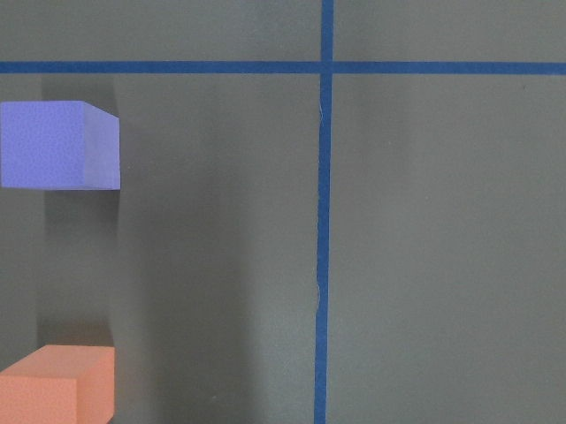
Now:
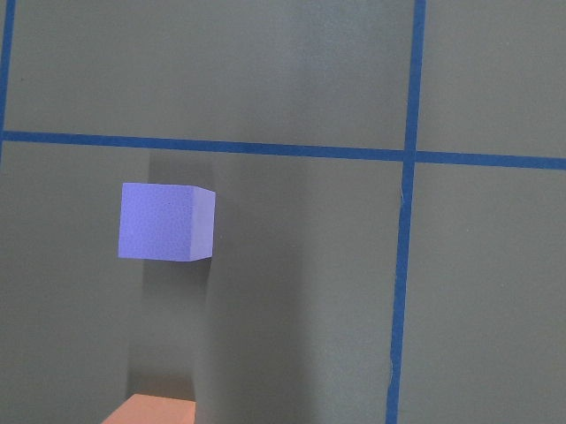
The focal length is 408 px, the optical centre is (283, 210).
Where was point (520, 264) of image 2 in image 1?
[444, 175]
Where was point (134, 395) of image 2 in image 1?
[46, 345]
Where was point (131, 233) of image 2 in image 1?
[14, 159]
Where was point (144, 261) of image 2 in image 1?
[44, 199]
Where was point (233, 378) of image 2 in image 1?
[153, 318]
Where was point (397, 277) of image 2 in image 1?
[320, 198]
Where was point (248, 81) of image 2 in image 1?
out of view
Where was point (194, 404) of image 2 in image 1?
[113, 350]
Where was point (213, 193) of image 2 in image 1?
[116, 119]
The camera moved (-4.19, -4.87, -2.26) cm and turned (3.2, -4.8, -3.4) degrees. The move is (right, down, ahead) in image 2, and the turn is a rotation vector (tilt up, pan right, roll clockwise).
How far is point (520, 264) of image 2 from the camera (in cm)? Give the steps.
Match in image 1: (444, 175)
Lens distortion: small
Without the rotation = (444, 175) rotated by (-3.2, 4.8, 3.4) degrees = (486, 208)
Parallax in y = 208 − 264 = -56 px
Pixels from centre = 208 − 210 = -2 px
Depth = (focal length × move down − pixels from centre × move ahead) ÷ parallax = (408 × (-4.87) − (-2) × (-2.26)) ÷ (-56) = (-1986.96 − 4.52) ÷ (-56) = -1991.48 ÷ (-56) = 35.6 cm
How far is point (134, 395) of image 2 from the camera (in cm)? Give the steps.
Match in image 1: (46, 345)
Lens distortion: small
Without the rotation = (46, 345) rotated by (-3.2, 4.8, 3.4) degrees = (78, 351)
Parallax in x = 78 − 134 = -56 px
Pixels from centre = 78 − 283 = -205 px
Depth = (focal length × move right − pixels from centre × move ahead) ÷ parallax = (408 × (-4.19) − (-205) × (-2.26)) ÷ (-56) = (-1709.52 − 463.3) ÷ (-56) = -2172.82 ÷ (-56) = 38.8 cm
